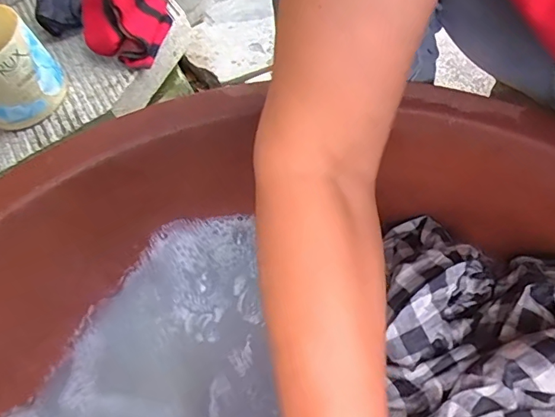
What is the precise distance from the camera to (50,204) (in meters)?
0.37

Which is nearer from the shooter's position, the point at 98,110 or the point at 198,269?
the point at 198,269

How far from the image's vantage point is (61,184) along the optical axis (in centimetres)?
36.9

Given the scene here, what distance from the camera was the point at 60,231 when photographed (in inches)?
15.32

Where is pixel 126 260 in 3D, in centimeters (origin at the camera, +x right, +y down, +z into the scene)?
(-14.0, 4.8, 44.5)

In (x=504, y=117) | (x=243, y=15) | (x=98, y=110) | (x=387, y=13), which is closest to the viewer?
(x=387, y=13)

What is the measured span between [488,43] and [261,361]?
0.33 m

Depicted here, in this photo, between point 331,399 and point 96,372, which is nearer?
point 331,399

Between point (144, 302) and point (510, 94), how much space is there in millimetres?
493

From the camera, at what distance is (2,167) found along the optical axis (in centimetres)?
52.5

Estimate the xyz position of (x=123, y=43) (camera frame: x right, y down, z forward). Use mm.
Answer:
(-180, -194, 545)

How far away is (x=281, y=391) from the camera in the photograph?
0.24 metres

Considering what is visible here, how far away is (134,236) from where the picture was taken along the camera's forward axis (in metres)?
0.43

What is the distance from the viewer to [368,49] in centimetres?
20.3

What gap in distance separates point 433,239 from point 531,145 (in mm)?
114

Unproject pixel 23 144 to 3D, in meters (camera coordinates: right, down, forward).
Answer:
(-0.284, -0.072, 0.533)

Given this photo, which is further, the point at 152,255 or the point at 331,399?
the point at 152,255

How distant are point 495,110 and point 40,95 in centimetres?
47.0

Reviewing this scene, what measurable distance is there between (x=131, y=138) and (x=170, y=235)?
0.11 meters

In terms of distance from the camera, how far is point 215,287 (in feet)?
1.44

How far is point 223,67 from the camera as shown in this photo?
69.4 centimetres

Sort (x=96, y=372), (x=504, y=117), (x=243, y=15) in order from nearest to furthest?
1. (x=504, y=117)
2. (x=96, y=372)
3. (x=243, y=15)

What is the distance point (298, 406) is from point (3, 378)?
0.29 meters
